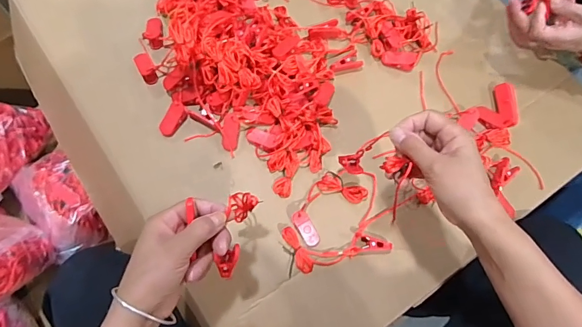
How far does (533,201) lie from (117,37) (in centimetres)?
64.1

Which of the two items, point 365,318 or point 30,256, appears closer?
point 365,318

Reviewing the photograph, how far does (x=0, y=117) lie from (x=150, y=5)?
31.9 cm

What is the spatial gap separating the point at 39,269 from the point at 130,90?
1.043ft

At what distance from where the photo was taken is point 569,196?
694 mm

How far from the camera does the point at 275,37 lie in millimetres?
584

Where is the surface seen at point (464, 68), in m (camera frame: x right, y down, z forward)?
(0.265, -0.145, 0.614)

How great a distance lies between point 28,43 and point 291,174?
0.476m

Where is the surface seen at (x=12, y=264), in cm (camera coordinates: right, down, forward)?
(-39.7, 14.4, 57.5)

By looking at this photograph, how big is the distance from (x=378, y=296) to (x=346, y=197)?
134mm

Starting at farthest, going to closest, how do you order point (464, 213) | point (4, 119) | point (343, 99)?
1. point (4, 119)
2. point (343, 99)
3. point (464, 213)

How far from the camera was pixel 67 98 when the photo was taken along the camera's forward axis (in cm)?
58.2

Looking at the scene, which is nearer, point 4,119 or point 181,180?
point 181,180

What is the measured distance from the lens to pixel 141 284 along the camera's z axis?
329 millimetres

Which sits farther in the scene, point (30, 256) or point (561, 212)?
point (561, 212)

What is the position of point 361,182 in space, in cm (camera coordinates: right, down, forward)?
(9.7, 2.7, 55.3)

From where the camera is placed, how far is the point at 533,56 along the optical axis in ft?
2.045

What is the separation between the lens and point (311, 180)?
1.810 ft

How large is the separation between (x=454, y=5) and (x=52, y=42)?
2.024ft

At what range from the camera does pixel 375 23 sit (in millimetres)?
595

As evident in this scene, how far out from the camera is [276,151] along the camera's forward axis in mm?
547

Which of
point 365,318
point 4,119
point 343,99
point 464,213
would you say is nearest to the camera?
point 464,213

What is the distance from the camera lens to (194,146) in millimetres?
560
